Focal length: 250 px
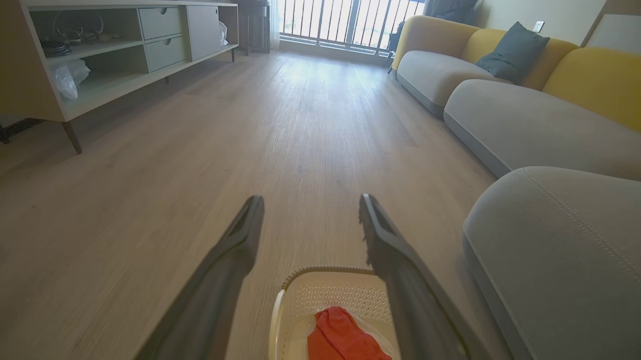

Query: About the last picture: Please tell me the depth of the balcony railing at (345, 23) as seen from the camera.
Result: 322.1 centimetres.
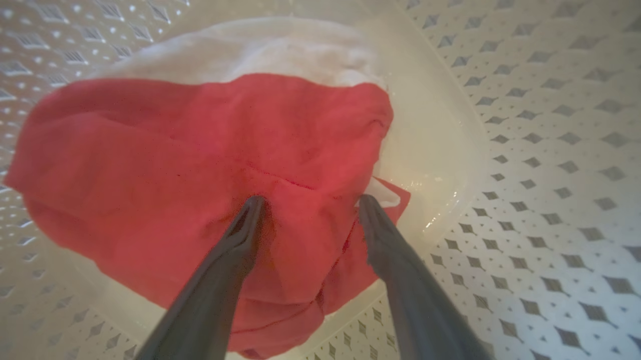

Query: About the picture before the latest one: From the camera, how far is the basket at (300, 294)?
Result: 48.6 centimetres.
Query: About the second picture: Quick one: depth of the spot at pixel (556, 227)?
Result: 10.3 centimetres.
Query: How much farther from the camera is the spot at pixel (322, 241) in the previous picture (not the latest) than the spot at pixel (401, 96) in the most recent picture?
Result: 59.0 centimetres.
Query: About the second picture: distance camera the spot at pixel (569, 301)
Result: 9.4 centimetres.
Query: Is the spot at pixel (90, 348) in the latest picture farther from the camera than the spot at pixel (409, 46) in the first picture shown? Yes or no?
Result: No.
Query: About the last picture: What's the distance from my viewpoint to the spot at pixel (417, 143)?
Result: 14.2 centimetres.
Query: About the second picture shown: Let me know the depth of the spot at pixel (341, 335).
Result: 15.9 centimetres.
